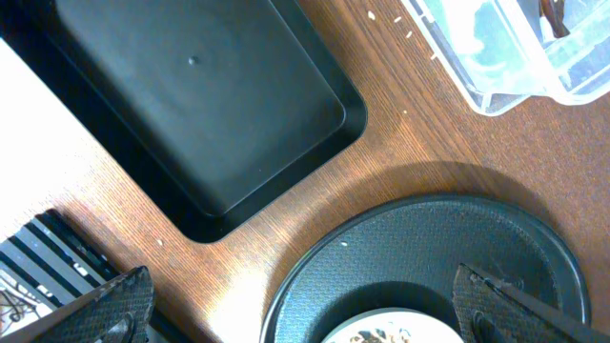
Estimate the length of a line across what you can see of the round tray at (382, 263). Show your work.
Real span: about 30.4 cm
Edge pixels: (289, 274), (572, 255)
Span in pixels = sqrt((572 - 289)^2 + (274 - 255)^2) = 284 px
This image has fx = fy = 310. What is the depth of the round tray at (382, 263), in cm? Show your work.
Distance = focal length * real span / span in pixels = 310 * 30.4 / 284 = 33.2 cm
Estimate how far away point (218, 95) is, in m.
0.281
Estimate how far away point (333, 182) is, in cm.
30.7
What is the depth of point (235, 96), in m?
0.282
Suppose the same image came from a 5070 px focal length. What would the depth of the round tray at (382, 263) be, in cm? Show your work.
Distance = focal length * real span / span in pixels = 5070 * 30.4 / 284 = 542.7 cm
